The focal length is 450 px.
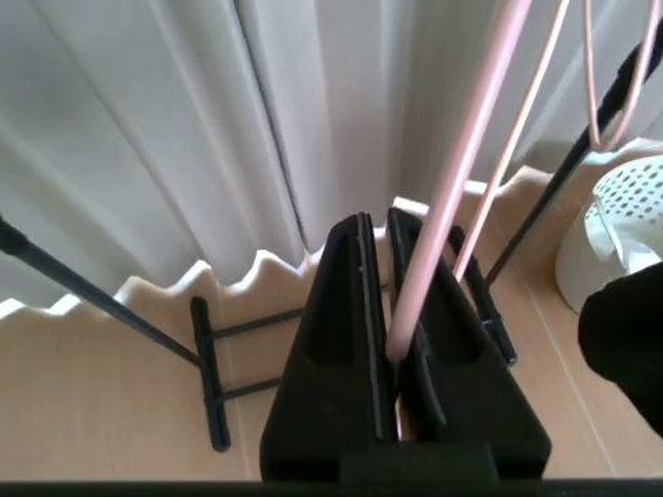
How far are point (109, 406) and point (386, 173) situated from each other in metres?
0.926

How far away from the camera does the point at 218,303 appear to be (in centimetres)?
128.8

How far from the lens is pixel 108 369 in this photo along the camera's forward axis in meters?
1.228

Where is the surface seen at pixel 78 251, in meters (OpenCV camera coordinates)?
(-0.587, 0.008, 1.059)

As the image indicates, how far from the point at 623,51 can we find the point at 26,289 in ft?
4.967

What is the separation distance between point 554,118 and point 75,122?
102.8 centimetres

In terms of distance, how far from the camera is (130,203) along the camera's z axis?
0.921 meters

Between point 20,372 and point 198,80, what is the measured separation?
3.351ft

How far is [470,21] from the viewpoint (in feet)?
2.481

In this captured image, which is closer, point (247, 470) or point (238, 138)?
point (238, 138)

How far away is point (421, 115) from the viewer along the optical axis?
0.990 meters

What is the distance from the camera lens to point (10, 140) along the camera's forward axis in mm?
695

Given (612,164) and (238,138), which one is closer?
(238,138)

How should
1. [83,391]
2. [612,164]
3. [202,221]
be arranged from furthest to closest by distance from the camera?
[612,164] > [83,391] > [202,221]

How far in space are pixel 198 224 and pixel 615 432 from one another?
110.9 cm

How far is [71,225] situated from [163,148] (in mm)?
328

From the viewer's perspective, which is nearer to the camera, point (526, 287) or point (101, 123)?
point (101, 123)

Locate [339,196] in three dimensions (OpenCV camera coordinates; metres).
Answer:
(0.021, -0.132, 1.157)

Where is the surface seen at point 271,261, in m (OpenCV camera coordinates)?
(-0.175, 0.038, 1.335)

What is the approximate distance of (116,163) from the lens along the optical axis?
80.9cm

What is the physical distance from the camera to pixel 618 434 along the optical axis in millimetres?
1075

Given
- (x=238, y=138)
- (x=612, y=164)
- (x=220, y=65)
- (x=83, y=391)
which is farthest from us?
(x=612, y=164)

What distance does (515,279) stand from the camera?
4.146 feet
